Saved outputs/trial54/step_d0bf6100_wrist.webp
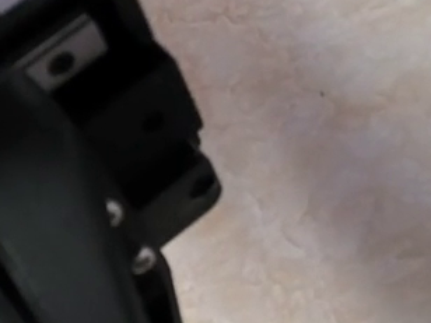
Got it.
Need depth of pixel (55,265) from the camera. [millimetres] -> 109 millimetres
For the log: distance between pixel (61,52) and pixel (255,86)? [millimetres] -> 336 millimetres
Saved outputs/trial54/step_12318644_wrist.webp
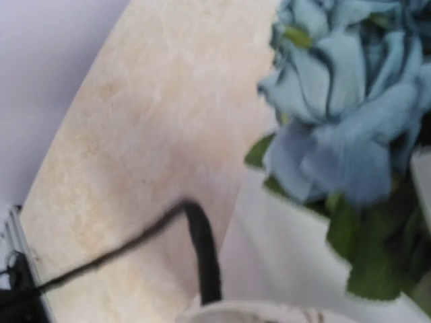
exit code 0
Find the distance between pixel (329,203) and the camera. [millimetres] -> 142 millimetres
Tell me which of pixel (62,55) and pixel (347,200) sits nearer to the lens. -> pixel (347,200)
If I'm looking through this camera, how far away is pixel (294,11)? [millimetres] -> 171 millimetres
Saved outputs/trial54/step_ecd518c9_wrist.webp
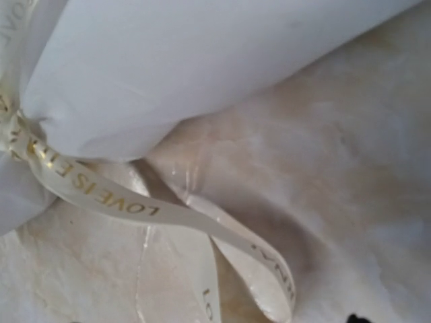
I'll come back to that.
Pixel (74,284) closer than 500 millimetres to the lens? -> yep
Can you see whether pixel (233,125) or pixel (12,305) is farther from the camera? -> pixel (12,305)
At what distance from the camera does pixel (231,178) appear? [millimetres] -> 176 millimetres
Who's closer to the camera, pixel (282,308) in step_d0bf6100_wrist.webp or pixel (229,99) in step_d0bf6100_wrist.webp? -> pixel (282,308) in step_d0bf6100_wrist.webp
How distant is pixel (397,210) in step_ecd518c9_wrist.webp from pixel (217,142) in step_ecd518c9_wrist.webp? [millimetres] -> 94 millimetres
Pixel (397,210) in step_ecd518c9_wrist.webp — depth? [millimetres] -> 140 millimetres
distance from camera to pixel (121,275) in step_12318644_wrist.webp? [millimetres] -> 358 millimetres
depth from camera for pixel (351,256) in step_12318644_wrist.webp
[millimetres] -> 119 millimetres
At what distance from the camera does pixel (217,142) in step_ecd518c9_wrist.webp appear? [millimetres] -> 180 millimetres
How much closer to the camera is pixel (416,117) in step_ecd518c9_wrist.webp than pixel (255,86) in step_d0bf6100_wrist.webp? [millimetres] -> 326 millimetres
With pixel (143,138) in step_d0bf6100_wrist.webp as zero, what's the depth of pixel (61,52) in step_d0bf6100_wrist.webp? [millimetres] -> -22 millimetres
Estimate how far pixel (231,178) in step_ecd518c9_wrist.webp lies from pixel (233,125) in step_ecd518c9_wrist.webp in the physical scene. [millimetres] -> 27 millimetres
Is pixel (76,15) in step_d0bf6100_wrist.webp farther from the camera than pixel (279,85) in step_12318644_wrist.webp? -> nope
